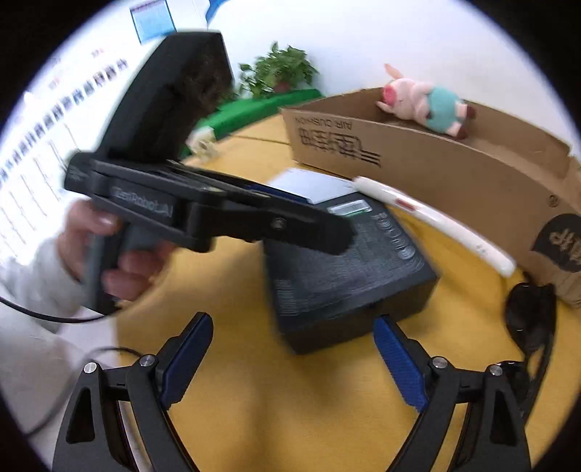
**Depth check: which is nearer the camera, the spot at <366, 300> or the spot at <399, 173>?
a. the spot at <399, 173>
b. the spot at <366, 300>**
b. the spot at <366, 300>

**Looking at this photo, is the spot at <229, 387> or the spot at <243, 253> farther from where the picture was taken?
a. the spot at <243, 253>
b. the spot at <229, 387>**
a. the spot at <243, 253>

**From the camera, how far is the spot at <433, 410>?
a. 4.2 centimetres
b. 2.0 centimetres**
a. 4.2 centimetres

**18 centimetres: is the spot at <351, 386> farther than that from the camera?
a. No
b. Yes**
a. No

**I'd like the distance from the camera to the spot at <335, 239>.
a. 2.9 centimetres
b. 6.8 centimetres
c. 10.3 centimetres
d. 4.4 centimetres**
c. 10.3 centimetres

